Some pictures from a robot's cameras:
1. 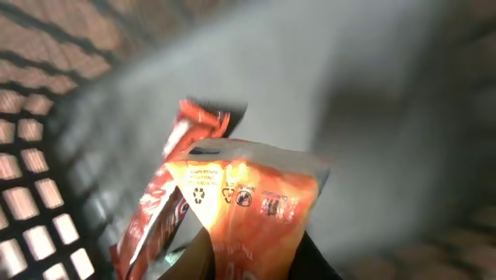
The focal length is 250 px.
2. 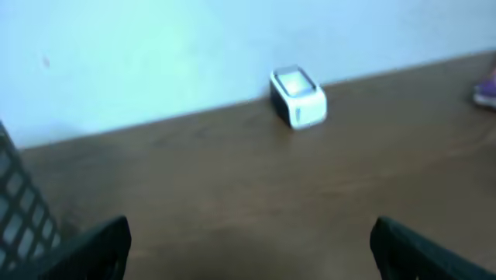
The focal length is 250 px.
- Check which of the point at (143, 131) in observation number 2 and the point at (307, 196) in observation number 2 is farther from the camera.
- the point at (143, 131) in observation number 2
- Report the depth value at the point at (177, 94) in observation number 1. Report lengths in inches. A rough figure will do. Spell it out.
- nine inches
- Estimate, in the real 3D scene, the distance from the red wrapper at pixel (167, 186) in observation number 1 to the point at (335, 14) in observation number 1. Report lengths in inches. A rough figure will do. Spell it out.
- eight inches
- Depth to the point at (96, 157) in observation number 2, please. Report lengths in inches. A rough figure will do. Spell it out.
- twenty inches
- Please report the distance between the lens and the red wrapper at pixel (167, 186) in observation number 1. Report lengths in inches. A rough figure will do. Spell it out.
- eight inches
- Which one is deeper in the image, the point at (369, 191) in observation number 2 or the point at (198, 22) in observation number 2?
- the point at (198, 22) in observation number 2
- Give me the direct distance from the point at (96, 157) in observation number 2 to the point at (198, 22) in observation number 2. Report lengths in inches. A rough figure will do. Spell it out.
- thirteen inches
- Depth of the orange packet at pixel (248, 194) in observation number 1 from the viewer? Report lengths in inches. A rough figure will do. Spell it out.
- three inches
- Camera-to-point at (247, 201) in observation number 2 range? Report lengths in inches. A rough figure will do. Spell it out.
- fifteen inches
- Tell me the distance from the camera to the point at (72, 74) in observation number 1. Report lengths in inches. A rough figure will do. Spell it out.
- eight inches
